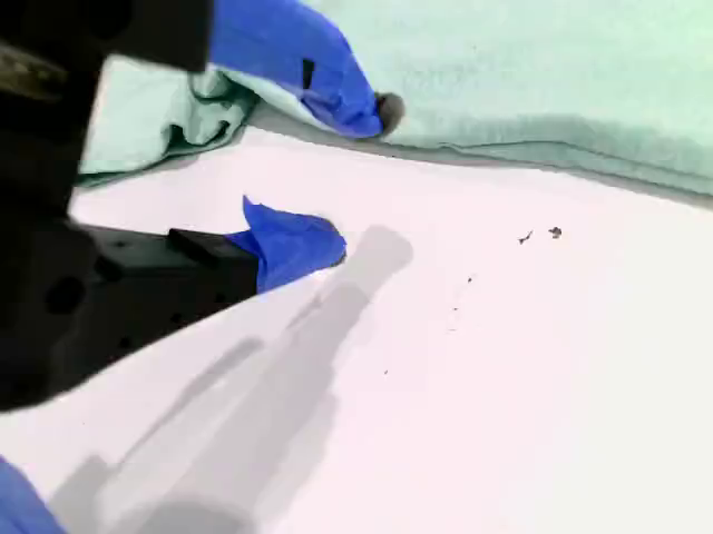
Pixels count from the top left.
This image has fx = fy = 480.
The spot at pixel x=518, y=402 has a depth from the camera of 5 inches.
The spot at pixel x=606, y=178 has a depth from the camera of 6 inches.
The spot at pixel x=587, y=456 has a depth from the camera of 4 inches.
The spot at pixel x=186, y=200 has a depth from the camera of 8 inches.
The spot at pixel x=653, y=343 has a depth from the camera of 5 inches.
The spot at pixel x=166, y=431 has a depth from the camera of 5 inches.
